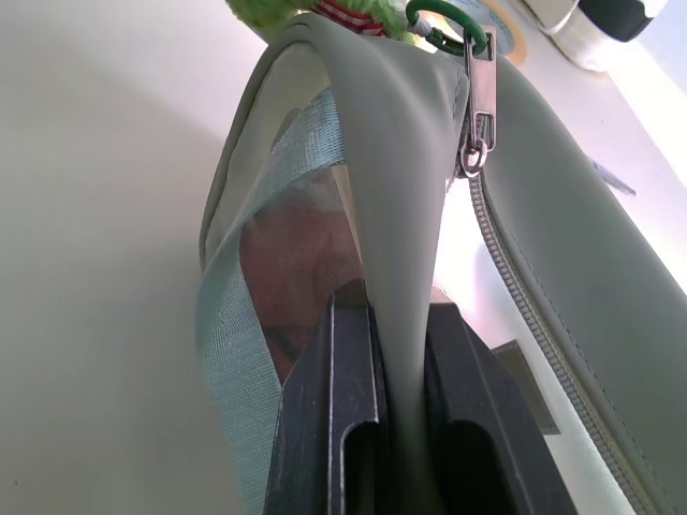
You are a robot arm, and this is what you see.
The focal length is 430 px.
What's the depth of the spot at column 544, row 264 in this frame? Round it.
Roughly 10 cm
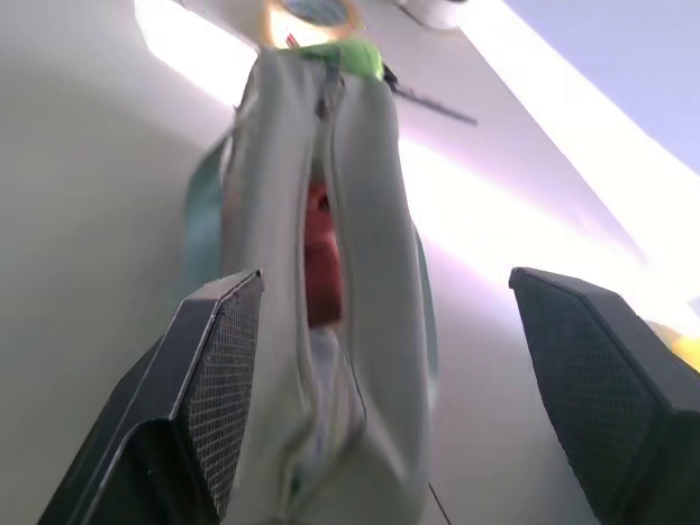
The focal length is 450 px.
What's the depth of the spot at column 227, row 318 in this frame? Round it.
Roughly 8 cm
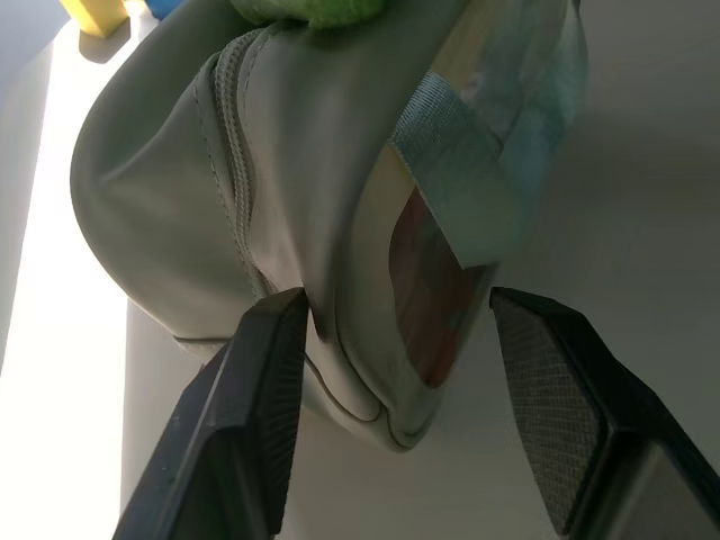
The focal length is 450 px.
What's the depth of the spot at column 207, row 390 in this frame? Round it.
Roughly 7 cm
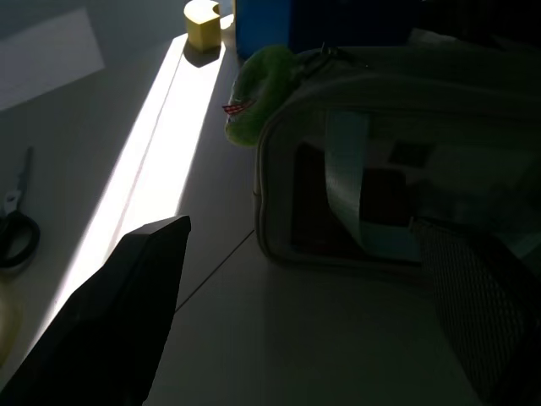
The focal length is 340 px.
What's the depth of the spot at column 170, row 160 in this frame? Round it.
Roughly 38 cm
